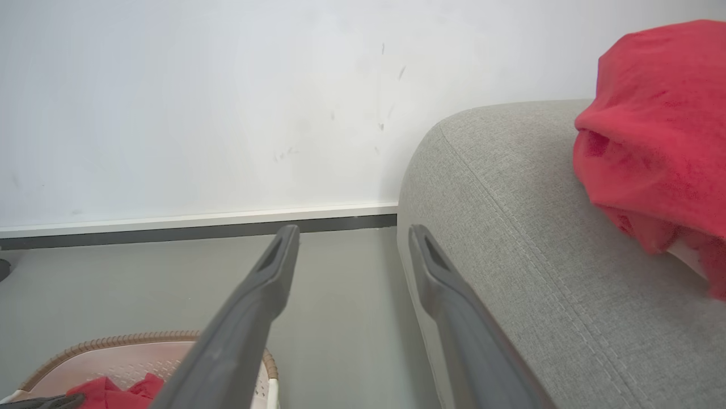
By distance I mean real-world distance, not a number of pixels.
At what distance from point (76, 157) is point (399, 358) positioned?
68.4 cm

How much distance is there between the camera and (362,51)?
1.363 feet

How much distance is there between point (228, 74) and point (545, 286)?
1.628 feet

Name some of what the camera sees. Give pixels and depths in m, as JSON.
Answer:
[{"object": "basket", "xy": [142, 357], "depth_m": 0.323}]

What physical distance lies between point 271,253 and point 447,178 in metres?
0.23

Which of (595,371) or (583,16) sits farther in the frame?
(583,16)

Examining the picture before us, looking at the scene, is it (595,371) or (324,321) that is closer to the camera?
(595,371)

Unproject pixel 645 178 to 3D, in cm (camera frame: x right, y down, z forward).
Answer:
(12.3, -2.0, 11.4)

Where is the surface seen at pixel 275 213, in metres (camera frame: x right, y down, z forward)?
(-0.189, -0.023, 0.582)

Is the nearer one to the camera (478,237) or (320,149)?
(478,237)

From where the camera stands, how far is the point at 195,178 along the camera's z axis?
52.9 cm

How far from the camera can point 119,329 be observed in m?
0.46

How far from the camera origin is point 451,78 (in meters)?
0.45

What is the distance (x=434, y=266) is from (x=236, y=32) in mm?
470

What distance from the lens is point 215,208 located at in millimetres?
575

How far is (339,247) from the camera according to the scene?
604 mm

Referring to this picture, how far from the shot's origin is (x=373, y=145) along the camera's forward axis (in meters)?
0.51

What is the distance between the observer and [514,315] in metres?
0.18
